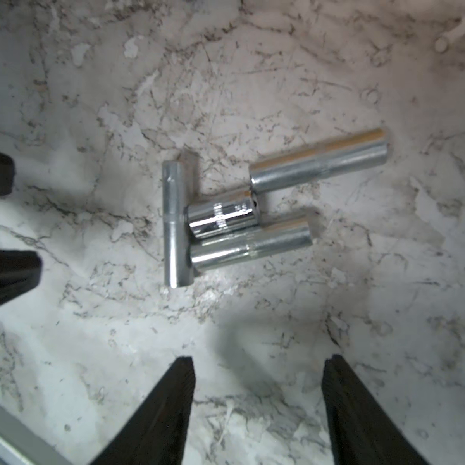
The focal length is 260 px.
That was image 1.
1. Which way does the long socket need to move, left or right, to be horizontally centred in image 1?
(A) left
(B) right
(A) left
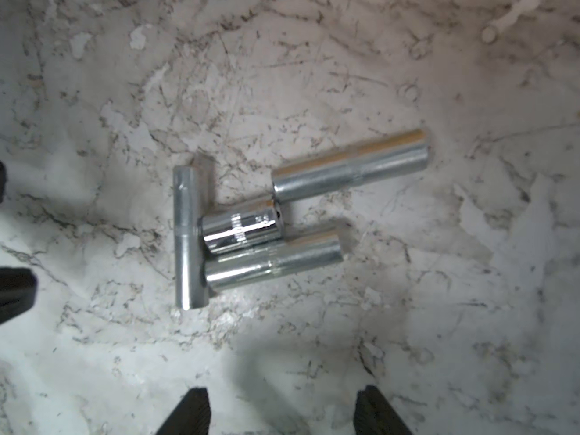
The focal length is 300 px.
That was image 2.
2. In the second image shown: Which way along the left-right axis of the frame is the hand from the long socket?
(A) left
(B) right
(A) left
